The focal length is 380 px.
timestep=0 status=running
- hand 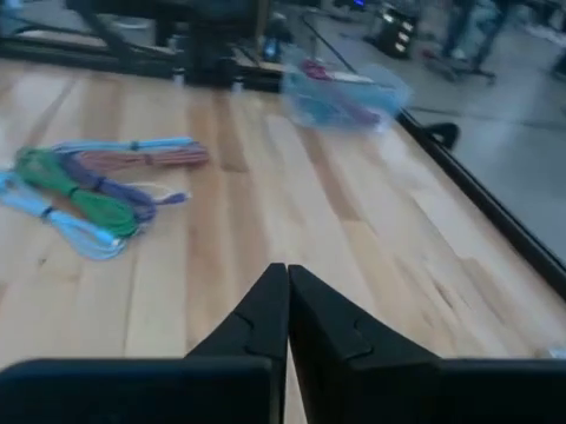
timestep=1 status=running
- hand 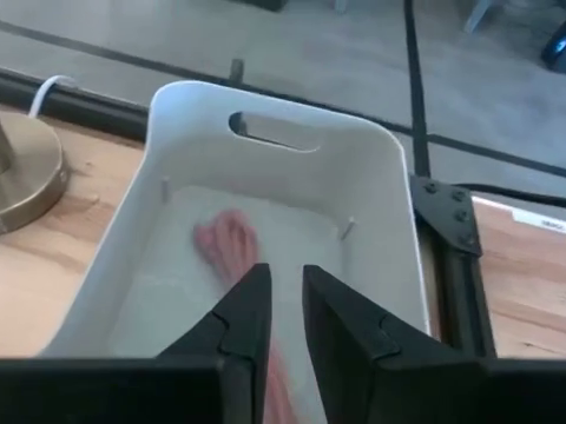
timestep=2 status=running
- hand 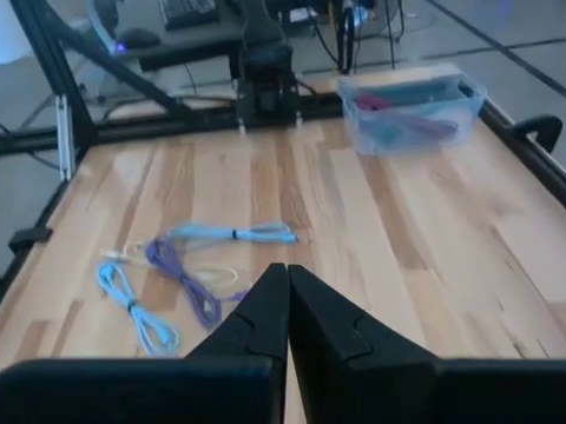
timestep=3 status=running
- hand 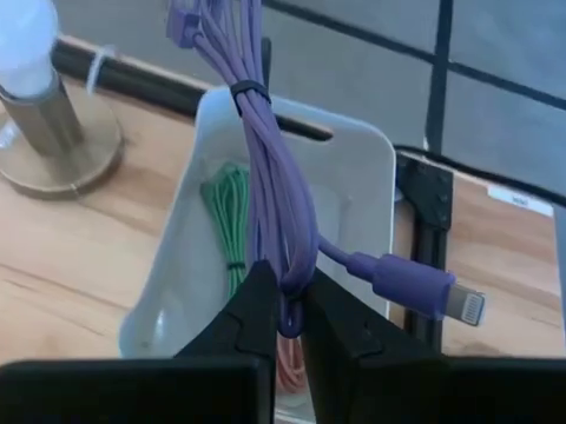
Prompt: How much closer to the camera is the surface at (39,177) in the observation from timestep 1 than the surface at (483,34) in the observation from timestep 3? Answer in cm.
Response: 181.0

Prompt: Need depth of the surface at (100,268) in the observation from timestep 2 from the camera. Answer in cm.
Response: 47.4

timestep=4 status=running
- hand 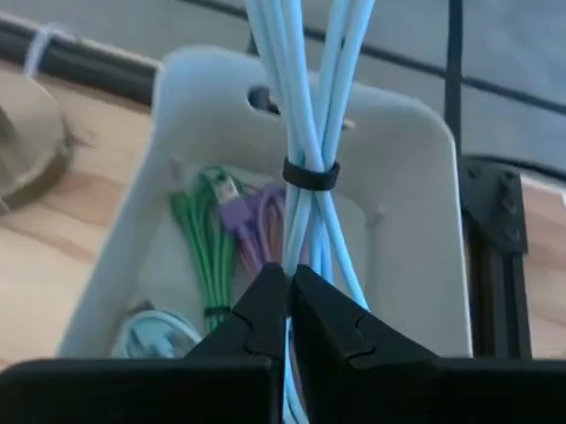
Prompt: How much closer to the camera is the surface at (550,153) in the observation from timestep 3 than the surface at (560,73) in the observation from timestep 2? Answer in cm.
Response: 91.7

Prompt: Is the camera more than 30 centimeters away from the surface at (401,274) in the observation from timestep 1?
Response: No.

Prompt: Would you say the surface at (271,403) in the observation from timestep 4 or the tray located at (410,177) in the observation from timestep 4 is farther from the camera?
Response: tray located at (410,177) in the observation from timestep 4

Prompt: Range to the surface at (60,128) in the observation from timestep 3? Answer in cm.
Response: 25.6

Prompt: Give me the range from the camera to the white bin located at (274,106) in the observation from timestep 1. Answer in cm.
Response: 22.0

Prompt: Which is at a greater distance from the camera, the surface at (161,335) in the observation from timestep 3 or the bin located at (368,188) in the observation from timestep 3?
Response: bin located at (368,188) in the observation from timestep 3

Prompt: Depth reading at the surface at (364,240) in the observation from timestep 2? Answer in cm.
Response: 49.5

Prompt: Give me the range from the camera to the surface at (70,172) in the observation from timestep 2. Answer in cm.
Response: 65.0

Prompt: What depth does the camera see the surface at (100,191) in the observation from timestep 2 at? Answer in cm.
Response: 61.5

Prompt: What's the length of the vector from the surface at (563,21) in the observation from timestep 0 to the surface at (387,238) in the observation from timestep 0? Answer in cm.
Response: 650.7

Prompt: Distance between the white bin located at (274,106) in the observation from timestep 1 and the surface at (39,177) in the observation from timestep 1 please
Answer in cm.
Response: 15.1

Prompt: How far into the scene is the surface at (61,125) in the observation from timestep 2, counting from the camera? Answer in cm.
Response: 65.2

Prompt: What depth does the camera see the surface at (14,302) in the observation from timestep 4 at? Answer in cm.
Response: 18.1

